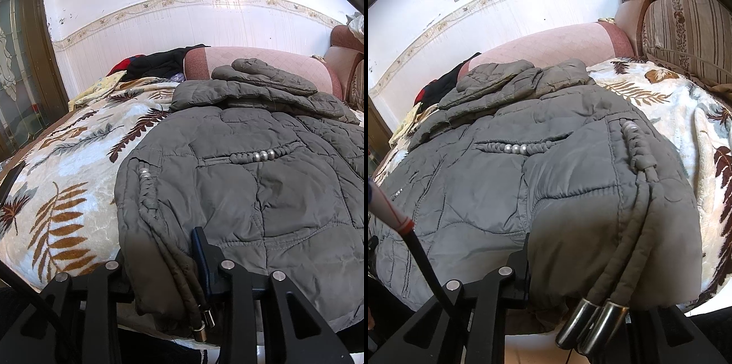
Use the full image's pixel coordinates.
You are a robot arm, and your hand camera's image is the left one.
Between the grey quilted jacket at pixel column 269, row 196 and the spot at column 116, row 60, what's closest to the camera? I'd say the grey quilted jacket at pixel column 269, row 196.
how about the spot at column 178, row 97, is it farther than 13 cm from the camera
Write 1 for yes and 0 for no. 1
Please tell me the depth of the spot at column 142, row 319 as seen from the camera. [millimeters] 91 mm.
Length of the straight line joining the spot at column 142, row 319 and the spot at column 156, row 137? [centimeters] They're about 19.6 cm apart.
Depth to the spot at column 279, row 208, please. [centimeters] Depth: 11.6 cm.
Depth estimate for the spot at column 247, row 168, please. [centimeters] Maybe 15.8 cm.
